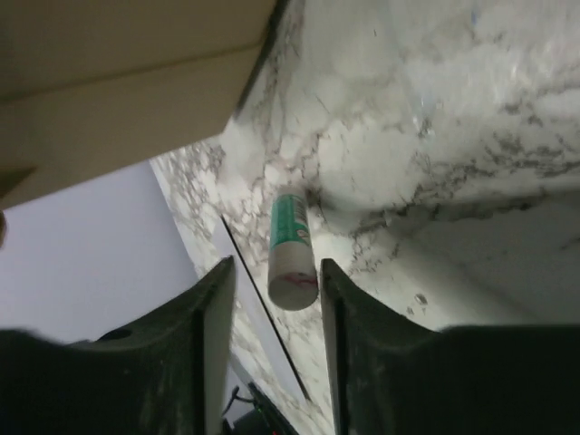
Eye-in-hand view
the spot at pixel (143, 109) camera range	162 mm
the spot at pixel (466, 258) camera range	120 mm
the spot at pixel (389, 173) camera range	137 mm
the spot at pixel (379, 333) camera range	73 mm
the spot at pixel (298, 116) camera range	178 mm
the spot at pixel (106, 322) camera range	788 mm
